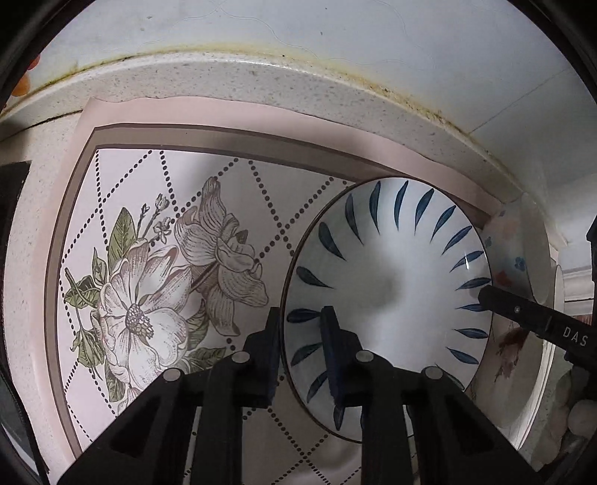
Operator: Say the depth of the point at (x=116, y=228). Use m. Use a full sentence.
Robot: Seen from the camera, the point at (x=116, y=228) lies at a depth of 0.115m.
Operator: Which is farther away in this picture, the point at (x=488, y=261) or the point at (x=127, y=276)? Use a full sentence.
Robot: Measured from the camera, the farther of the point at (x=488, y=261) and the point at (x=127, y=276) is the point at (x=488, y=261).
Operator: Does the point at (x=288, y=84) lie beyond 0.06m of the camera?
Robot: Yes
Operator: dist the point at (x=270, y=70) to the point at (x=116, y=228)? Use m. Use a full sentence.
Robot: The estimated distance from the point at (x=116, y=228) to the point at (x=270, y=70) is 0.153m.
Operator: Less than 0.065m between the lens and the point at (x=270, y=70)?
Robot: No
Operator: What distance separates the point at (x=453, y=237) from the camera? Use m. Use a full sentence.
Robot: As far as I can tell, the point at (x=453, y=237) is 0.154m from the camera.
